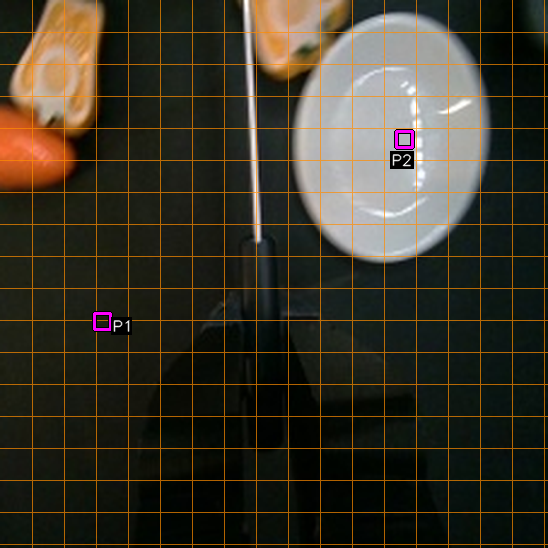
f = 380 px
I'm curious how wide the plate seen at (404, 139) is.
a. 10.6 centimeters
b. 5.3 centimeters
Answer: a. 10.6 centimeters
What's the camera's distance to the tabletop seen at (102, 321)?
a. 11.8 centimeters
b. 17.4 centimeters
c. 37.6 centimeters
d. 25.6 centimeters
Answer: d. 25.6 centimeters
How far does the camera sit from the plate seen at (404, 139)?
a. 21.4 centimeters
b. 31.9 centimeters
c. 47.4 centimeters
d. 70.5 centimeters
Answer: a. 21.4 centimeters
